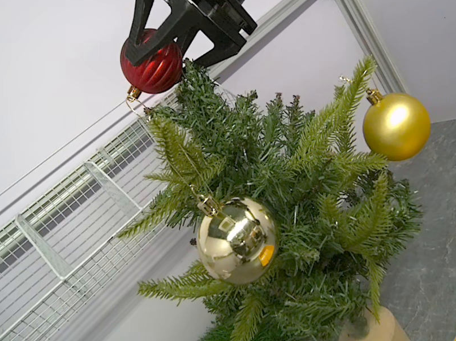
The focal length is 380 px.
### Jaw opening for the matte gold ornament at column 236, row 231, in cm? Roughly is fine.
5

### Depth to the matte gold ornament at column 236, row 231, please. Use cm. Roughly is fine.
25

